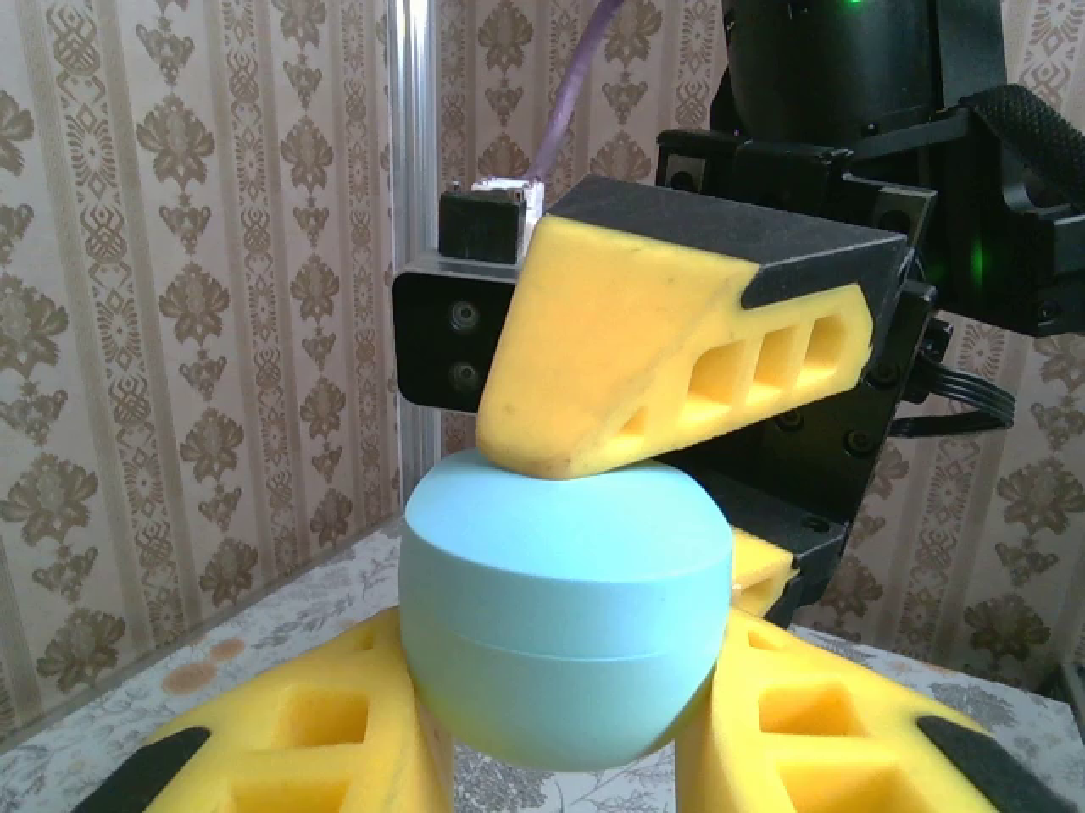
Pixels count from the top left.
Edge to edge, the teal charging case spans 36 millimeters.
